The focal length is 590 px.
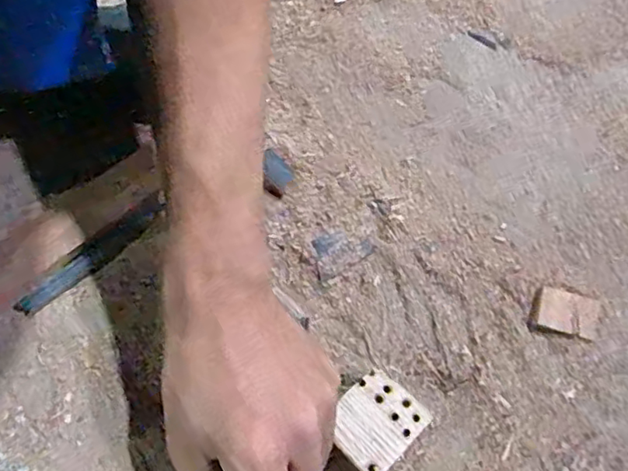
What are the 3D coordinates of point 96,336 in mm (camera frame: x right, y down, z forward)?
(-133, 62, 365)

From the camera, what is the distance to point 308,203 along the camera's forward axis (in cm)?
40.0

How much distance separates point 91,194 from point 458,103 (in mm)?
272

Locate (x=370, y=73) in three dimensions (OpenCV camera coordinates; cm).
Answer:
(4.3, -12.5, 45.4)

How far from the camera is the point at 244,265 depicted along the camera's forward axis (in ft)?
0.96

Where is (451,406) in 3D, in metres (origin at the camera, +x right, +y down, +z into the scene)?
(0.079, 0.099, 0.341)

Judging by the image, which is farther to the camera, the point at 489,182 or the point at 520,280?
the point at 489,182

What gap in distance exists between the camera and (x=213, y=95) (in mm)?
283

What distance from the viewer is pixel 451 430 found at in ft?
1.10

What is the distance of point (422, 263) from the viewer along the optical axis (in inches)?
14.87

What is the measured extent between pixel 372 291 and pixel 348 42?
0.21 m

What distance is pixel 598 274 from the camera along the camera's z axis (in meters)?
0.38

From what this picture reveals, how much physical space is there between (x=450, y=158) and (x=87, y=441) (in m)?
0.29

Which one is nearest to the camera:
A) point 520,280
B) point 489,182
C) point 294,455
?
point 294,455

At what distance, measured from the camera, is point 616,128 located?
0.44m

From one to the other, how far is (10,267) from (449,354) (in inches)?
11.13

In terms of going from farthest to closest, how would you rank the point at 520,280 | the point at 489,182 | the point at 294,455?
the point at 489,182, the point at 520,280, the point at 294,455

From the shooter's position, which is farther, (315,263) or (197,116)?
(315,263)

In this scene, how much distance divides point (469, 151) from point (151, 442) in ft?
0.93

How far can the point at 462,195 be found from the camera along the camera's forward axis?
0.41 metres

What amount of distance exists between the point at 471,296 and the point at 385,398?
0.10 meters

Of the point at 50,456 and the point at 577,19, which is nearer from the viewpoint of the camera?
the point at 50,456

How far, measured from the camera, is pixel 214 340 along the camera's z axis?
0.27 meters
